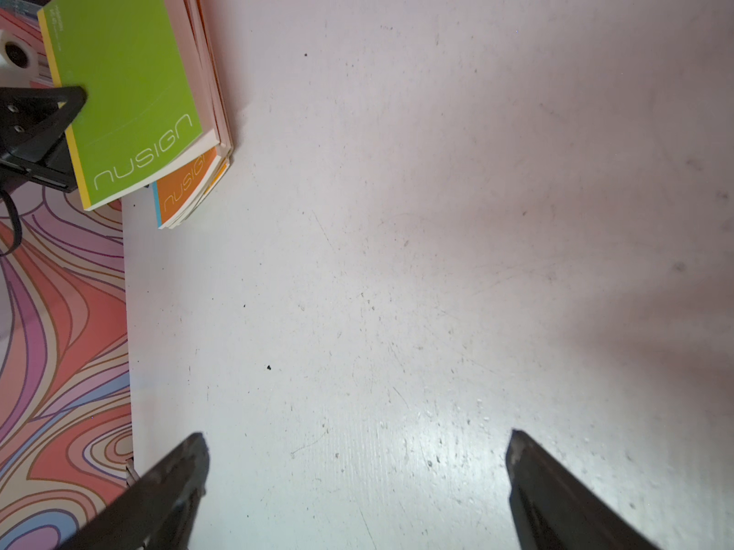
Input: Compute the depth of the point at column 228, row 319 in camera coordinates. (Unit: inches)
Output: Roughly 12.5 inches from the viewpoint.
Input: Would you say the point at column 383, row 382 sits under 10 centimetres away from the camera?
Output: no
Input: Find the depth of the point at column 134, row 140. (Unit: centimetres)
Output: Its depth is about 28.2 centimetres.
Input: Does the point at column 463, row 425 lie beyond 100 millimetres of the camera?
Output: yes
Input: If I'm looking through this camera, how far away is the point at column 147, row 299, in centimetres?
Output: 50.6 centimetres or so.
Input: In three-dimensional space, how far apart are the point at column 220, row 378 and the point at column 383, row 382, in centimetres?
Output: approx 22.9 centimetres
